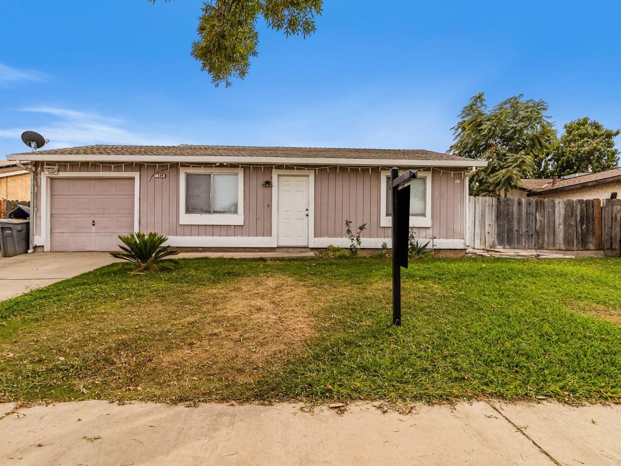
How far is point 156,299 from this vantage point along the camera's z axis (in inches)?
188

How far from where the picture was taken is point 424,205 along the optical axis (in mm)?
9657

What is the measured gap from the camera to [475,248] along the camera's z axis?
33.9ft

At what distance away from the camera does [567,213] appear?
34.0ft

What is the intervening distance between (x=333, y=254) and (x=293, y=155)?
10.3ft

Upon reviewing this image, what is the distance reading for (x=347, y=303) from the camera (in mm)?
4529

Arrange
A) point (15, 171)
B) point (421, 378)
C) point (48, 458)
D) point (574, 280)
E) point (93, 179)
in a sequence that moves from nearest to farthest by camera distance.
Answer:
point (48, 458), point (421, 378), point (574, 280), point (93, 179), point (15, 171)

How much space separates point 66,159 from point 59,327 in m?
7.16

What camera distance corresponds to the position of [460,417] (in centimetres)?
213

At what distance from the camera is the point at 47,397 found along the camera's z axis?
2330 mm

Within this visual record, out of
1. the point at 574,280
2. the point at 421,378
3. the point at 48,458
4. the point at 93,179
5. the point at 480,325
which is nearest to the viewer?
the point at 48,458

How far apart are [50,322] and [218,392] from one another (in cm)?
280

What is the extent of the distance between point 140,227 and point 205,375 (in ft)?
25.8

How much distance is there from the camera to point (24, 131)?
471 inches

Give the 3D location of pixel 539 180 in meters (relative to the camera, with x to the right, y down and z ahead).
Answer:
(16.39, -3.77, 23.52)

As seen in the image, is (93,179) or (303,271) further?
(93,179)

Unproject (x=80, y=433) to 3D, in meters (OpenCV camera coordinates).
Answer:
(-1.39, 1.20, 1.92)

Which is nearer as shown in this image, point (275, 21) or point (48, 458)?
point (48, 458)

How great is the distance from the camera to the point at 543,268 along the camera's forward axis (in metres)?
6.63

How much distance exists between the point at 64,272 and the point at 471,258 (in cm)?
994

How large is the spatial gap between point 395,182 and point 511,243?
884 cm

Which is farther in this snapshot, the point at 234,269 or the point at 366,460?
the point at 234,269

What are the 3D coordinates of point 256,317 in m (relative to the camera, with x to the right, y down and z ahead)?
(-0.68, 1.06, 4.05)
